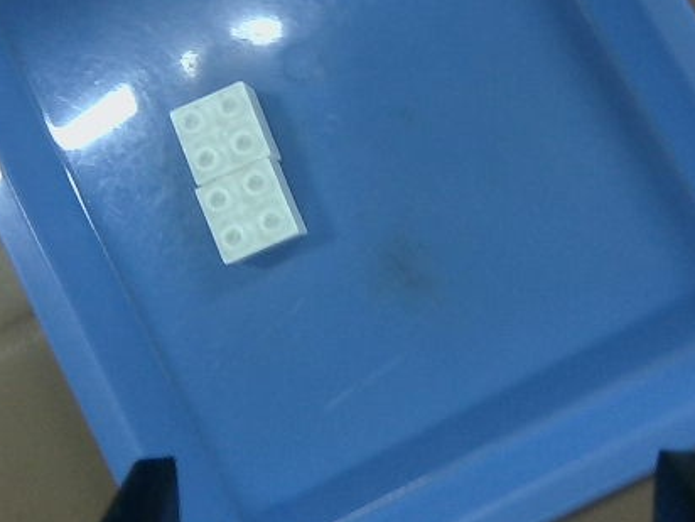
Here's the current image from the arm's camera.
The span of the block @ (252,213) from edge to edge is 3 cm.
